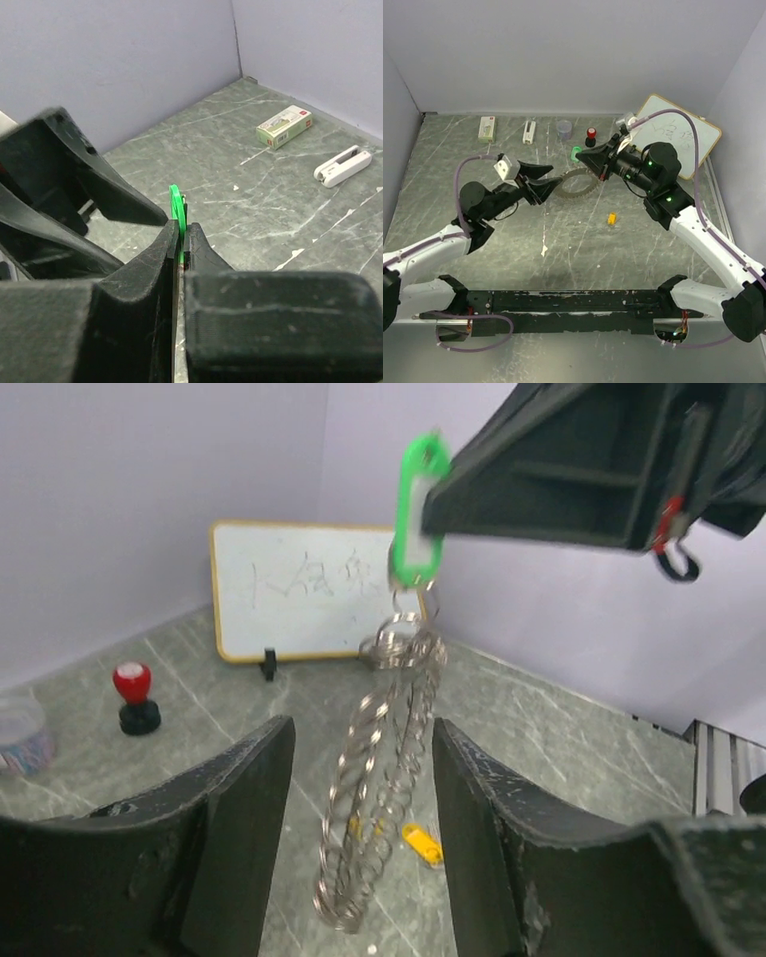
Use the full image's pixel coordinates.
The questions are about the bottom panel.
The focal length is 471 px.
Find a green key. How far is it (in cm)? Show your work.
Position in the image: (416, 508)
Edge pixels: (412, 587), (428, 433)
Span in the image = sqrt((428 - 412)^2 + (587 - 433)^2) = 155 px
Actual span ≈ 4.9 cm
Depth = focal length * actual span / span in the image = 471 * 4.9 / 155 = 14.9 cm
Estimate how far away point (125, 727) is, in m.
0.495
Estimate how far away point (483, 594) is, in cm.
77.1
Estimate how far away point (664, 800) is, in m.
0.541
